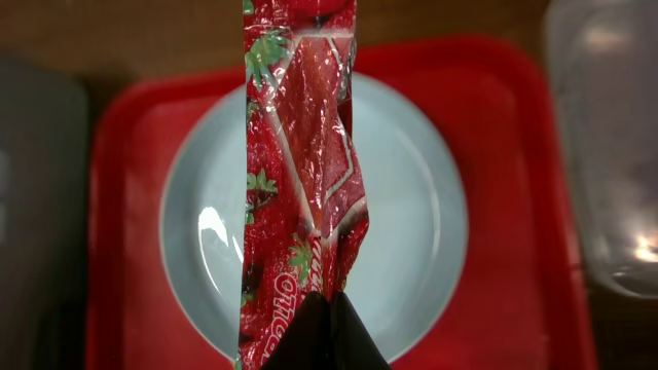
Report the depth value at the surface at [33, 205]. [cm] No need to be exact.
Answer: 21
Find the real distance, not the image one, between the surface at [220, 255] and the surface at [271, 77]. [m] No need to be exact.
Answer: 0.15
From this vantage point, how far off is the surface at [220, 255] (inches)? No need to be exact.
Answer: 9
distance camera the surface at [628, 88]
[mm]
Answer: 191
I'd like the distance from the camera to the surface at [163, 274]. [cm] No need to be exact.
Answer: 23
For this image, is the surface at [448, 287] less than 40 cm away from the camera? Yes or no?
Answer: Yes.
